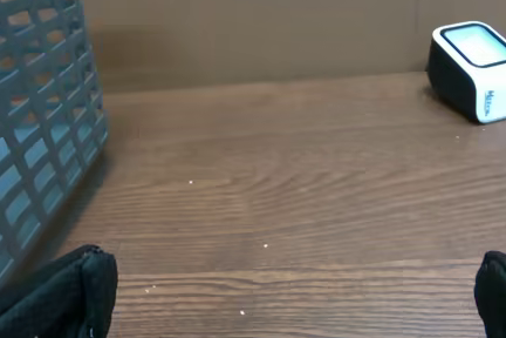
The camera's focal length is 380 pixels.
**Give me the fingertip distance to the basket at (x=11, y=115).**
Roughly 26.6 centimetres.

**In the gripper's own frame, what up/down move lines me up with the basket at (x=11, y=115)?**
Down: 3.4 centimetres.

